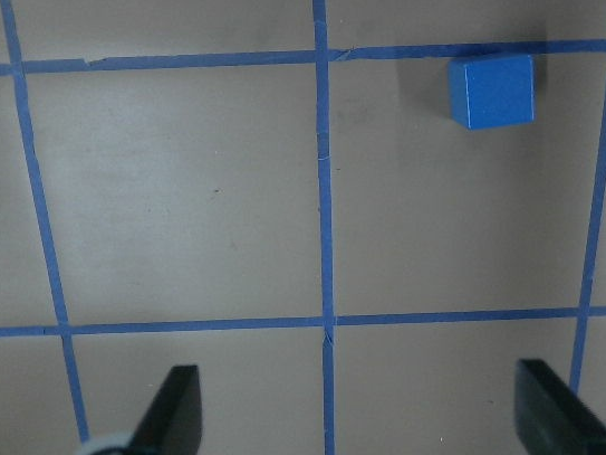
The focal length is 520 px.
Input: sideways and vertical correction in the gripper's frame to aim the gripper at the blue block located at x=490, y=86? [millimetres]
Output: 114 millimeters to the right, then 111 millimeters up
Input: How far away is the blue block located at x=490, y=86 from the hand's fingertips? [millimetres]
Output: about 275 millimeters
